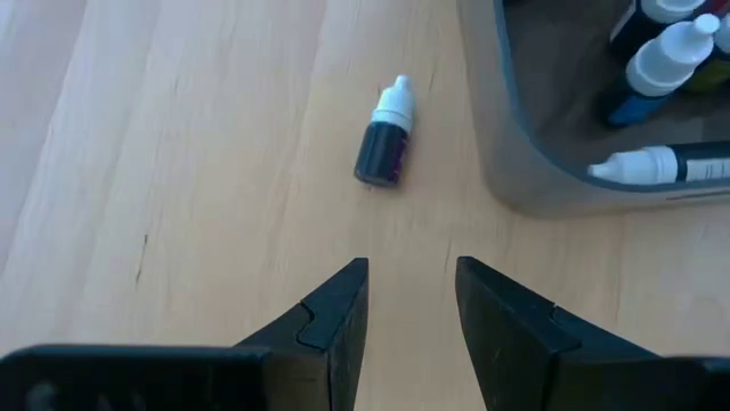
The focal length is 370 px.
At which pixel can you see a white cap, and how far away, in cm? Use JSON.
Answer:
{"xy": [395, 106], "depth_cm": 15.6}

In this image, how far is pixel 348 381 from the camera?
0.078 m

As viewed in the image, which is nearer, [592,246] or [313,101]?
[592,246]

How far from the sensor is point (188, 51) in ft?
0.638

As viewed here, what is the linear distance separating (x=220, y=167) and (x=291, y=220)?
0.150 ft

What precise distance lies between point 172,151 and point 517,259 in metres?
0.168

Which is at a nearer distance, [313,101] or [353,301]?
[353,301]

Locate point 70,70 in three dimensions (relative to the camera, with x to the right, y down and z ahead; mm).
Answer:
(-165, -77, 202)

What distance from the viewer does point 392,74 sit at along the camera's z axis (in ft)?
0.575

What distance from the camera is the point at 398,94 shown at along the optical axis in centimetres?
15.9

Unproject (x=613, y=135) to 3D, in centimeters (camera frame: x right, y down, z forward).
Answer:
(10.2, -3.1, 15.3)

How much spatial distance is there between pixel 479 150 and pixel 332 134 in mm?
67

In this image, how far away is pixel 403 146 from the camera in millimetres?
155

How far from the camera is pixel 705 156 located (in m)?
0.129

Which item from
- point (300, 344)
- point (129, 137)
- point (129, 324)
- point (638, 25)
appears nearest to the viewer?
point (300, 344)

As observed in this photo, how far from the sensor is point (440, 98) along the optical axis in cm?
16.9

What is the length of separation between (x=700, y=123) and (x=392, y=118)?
0.125 meters

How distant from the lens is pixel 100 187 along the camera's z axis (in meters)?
0.182
